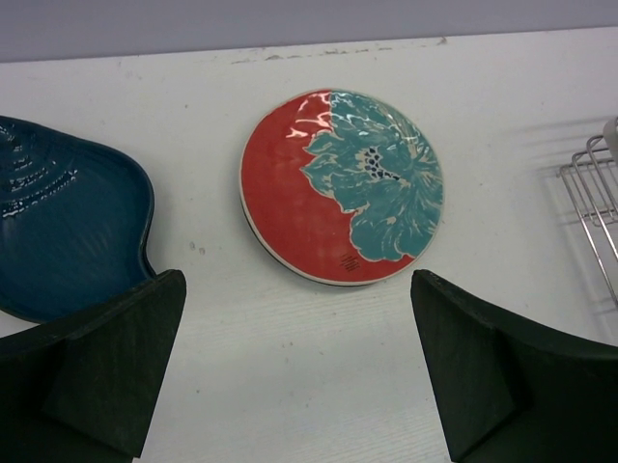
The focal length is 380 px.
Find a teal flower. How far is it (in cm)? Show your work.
Location: (343, 186)
Opposite edges: (330, 107), (426, 244)
Size in the image = √((426 − 330)² + (244 − 107)²) = 167 px
Physical size ≈ 18.0 cm
Depth = focal length × physical size / size in the image = 380 × 18.0 / 167 = 41.0 cm
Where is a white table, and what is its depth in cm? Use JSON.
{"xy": [291, 406], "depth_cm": 35.0}
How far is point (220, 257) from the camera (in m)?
0.38
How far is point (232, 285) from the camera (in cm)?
37.1
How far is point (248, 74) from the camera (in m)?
0.44
